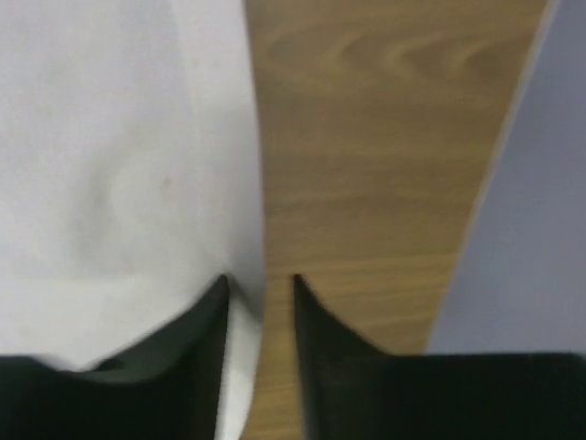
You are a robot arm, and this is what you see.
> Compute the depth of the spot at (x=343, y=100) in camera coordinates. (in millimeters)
166 mm from the camera.
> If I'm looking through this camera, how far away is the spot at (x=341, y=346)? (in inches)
Approximately 3.3 in.
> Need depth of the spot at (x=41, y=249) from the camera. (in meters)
About 0.153 m.
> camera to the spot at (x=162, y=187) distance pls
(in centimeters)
Somewhere near 15.7 cm.
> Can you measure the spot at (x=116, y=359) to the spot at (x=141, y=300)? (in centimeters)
~10.6 cm
